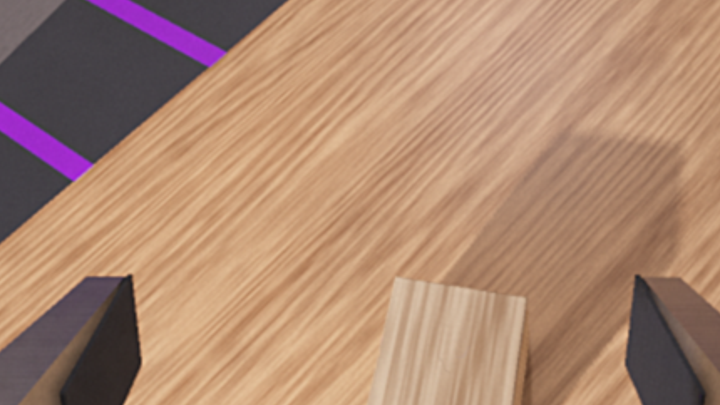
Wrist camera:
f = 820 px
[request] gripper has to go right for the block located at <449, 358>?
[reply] yes
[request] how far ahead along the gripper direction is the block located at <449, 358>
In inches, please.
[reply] approximately 1.2 in
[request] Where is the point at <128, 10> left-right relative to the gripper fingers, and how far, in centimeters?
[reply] left: 8.6 cm
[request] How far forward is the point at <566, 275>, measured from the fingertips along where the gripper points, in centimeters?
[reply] approximately 6.5 cm
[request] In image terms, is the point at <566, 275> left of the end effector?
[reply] no
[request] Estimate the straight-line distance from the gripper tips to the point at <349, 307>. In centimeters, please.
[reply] approximately 7.9 cm
